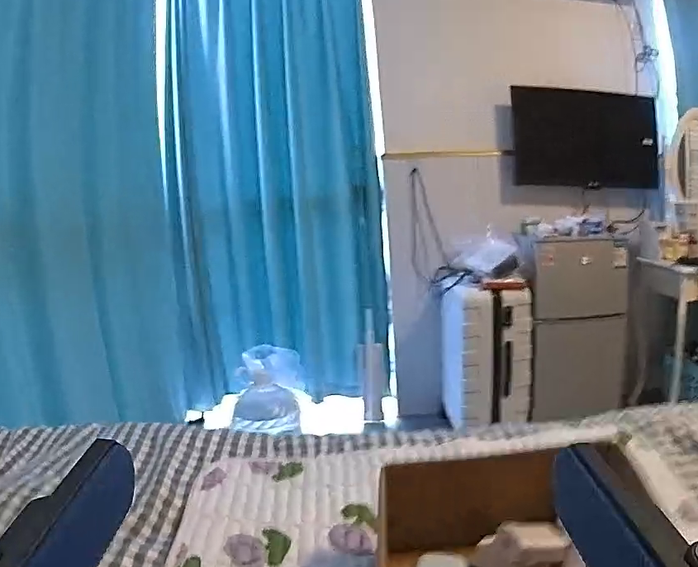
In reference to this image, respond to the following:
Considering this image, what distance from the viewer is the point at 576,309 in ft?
5.881

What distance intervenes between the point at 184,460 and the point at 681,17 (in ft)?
8.907

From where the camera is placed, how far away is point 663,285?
1.812 metres

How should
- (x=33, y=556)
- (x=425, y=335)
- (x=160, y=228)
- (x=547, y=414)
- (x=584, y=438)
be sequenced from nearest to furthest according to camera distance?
(x=33, y=556) < (x=584, y=438) < (x=547, y=414) < (x=160, y=228) < (x=425, y=335)

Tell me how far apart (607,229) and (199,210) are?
5.904 feet

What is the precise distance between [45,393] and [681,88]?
280.0cm

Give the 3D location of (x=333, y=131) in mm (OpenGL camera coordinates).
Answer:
(-69, 677, -2196)

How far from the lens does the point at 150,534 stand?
16.41 inches

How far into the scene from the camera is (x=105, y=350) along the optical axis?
1.519 m

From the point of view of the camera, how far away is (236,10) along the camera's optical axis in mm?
2111

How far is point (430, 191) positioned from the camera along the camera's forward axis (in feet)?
7.050

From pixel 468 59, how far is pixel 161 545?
216.8 cm

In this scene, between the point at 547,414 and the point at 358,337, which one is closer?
the point at 547,414

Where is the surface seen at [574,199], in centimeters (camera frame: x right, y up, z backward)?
(100.2, 37.7, -209.0)

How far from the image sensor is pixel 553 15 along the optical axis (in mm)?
1981

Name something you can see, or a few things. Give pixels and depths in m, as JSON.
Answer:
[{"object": "open cardboard box", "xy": [461, 495], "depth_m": 0.417}, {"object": "flowered quilt", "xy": [263, 561], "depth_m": 0.411}]

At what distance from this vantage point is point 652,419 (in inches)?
22.55

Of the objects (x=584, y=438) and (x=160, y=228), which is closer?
(x=584, y=438)
